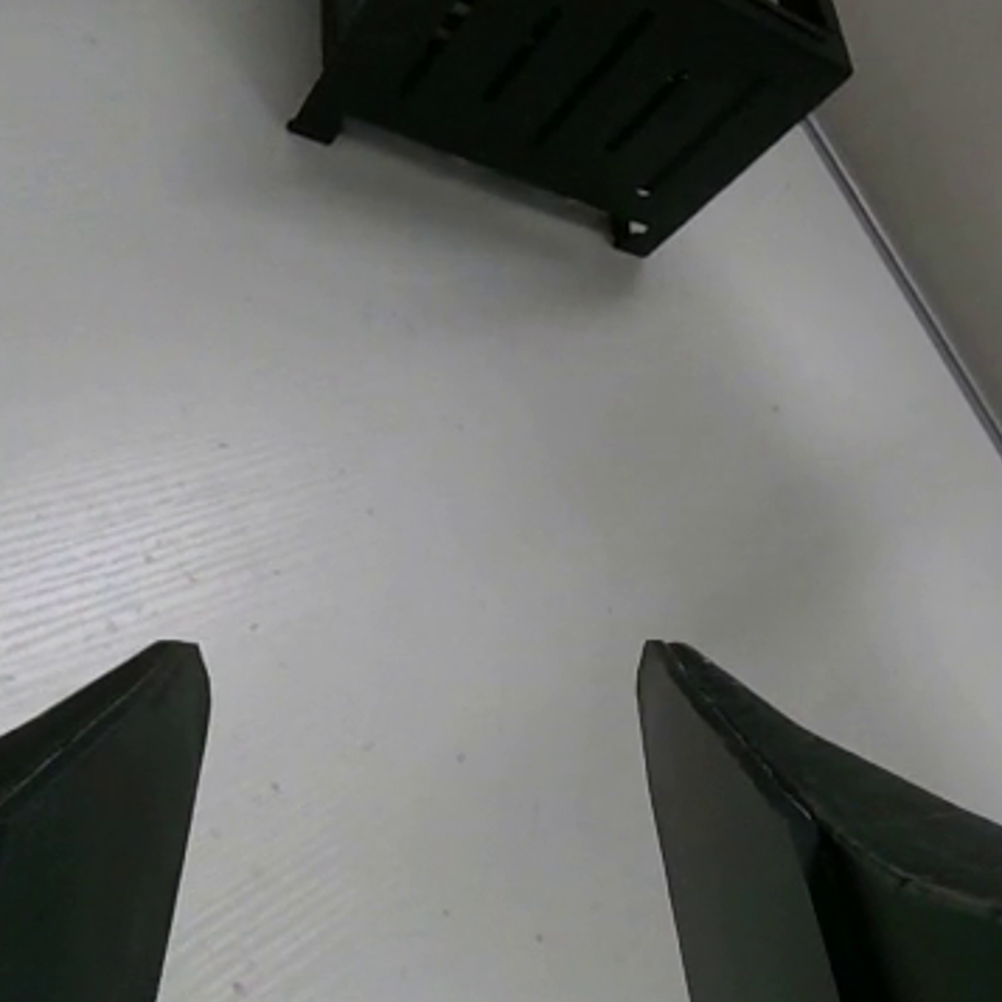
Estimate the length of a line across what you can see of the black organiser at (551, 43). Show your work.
True span ≈ 20.4 cm
Edges: (324, 54), (846, 54)
Span in pixels = 846 - 324 = 522 px
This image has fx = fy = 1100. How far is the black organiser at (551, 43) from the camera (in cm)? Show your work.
Distance from the camera = focal length * true span / span in pixels = 1100 * 20.4 / 522 = 43.0 cm
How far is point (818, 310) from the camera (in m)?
0.60
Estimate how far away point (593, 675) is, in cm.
41.4
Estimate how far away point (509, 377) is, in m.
0.45
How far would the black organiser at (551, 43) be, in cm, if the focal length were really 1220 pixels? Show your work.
Distance from the camera = focal length * true span / span in pixels = 1220 * 20.4 / 522 = 47.7 cm
